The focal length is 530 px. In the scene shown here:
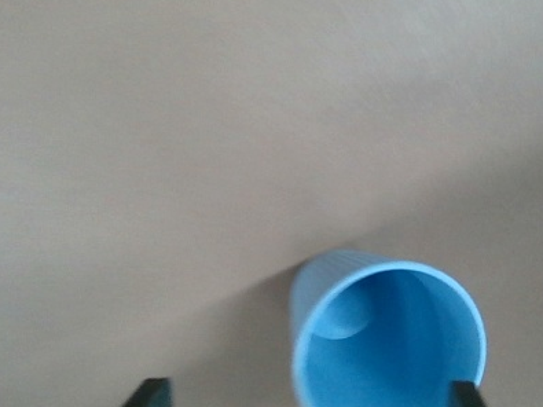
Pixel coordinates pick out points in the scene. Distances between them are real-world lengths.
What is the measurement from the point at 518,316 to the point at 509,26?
183 mm

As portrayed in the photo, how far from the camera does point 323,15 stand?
29.9cm

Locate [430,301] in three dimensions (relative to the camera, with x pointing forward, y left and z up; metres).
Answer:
(0.257, -0.079, -0.049)

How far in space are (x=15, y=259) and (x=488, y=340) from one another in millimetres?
280

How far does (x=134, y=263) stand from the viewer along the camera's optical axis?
0.302 metres

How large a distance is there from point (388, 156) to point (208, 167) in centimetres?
10.3

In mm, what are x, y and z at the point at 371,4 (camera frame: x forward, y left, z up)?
(301, -57, 113)

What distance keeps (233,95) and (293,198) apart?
0.216 ft

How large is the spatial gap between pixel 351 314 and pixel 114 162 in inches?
6.12

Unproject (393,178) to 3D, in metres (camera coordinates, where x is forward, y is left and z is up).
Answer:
(0.311, -0.073, 0.015)

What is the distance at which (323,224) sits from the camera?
12.16 inches

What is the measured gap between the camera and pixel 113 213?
0.979 ft

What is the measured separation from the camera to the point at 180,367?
12.17 inches

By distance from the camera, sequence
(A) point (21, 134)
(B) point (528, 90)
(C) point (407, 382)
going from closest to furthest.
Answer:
(C) point (407, 382), (A) point (21, 134), (B) point (528, 90)

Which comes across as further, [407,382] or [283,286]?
[283,286]

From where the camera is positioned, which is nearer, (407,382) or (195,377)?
(407,382)

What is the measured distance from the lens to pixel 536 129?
316 mm

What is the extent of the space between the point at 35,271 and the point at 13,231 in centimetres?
2.3

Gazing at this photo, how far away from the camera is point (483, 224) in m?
0.318

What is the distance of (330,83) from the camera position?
0.992ft

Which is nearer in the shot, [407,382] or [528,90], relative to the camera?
[407,382]

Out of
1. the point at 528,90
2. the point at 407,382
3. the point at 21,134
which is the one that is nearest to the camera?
the point at 407,382

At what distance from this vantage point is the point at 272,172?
304 mm
